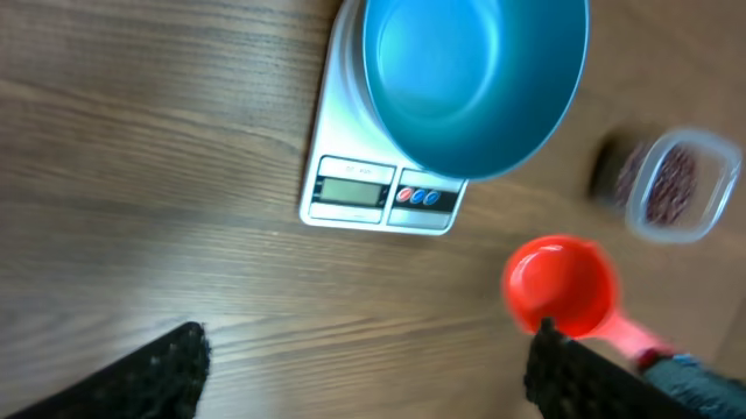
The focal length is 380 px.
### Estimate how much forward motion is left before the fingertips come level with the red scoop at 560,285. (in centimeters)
12.2 centimeters.

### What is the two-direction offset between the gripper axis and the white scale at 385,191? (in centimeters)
Shift 0.9 centimeters right and 5.8 centimeters down.

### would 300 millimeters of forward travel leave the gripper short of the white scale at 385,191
no

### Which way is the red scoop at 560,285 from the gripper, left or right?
Hmm, right.

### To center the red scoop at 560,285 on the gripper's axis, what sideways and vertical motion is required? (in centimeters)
Shift 11.7 centimeters right and 7.5 centimeters down.

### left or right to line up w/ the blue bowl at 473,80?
Right.

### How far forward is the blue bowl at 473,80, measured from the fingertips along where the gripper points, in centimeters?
About 25.1 centimeters along the axis.

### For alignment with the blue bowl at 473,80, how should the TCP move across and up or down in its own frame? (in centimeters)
It's 8.1 centimeters right and 3.2 centimeters up in the gripper's frame.

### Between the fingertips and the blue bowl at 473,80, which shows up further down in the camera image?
In the camera image, the fingertips appear further down.

